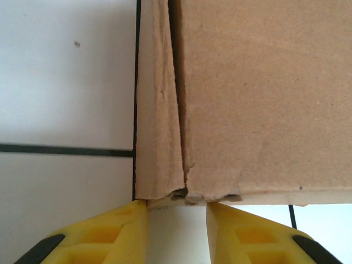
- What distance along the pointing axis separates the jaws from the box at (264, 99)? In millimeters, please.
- 8 millimeters
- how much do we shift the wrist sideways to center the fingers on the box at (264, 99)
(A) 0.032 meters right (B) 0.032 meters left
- (A) 0.032 meters right
